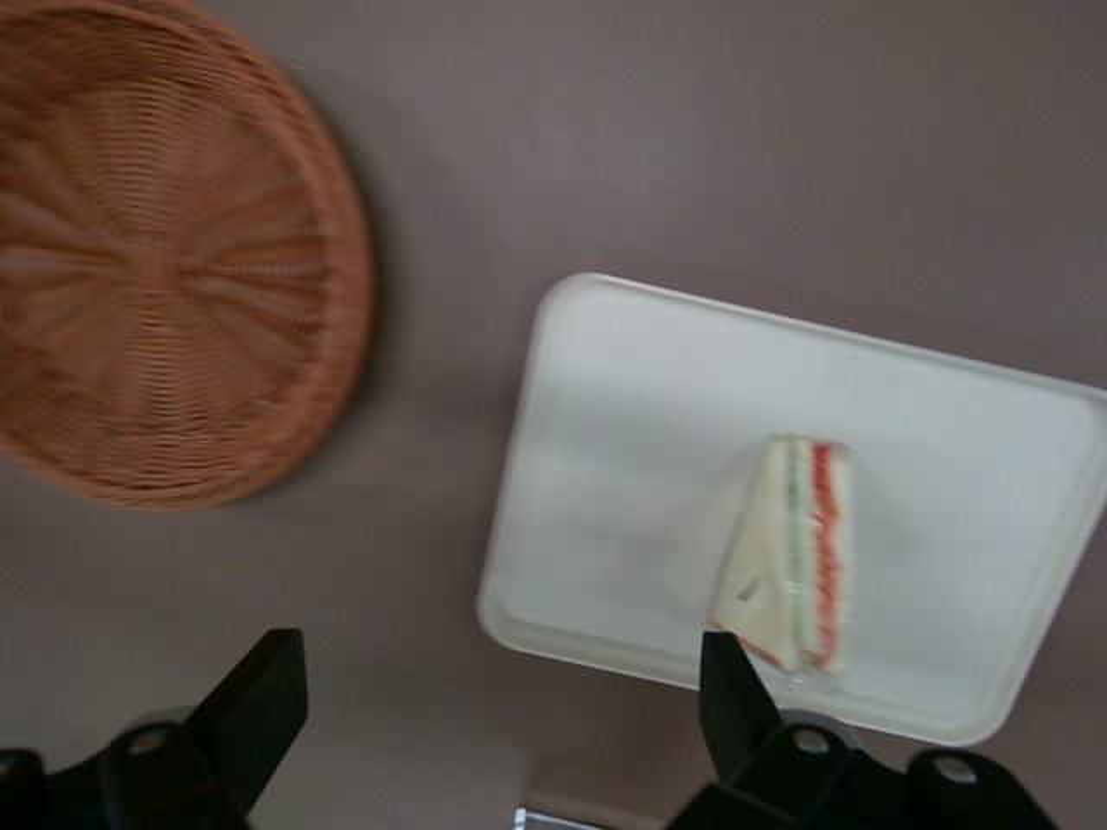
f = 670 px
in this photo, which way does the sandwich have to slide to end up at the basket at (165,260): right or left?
left
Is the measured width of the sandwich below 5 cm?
nope
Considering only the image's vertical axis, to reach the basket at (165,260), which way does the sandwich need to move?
up
